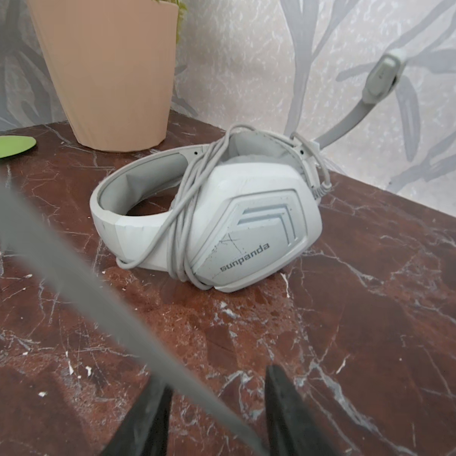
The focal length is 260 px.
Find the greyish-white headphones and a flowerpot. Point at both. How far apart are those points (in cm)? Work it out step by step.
Greyish-white headphones: at (240, 222), depth ≈ 16.8 cm
Flowerpot: at (108, 41), depth ≈ 30.8 cm
Difference in the image plane ≈ 25.2 cm
Depth difference = 30.8 - 16.8 = 14.0 cm
Straight-line distance = √(difference in the image plane² + depth difference²) = √(25.2² + 14.0²) = 28.8 cm
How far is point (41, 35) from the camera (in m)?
0.32
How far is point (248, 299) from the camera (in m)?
0.22
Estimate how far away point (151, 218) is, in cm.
17.7
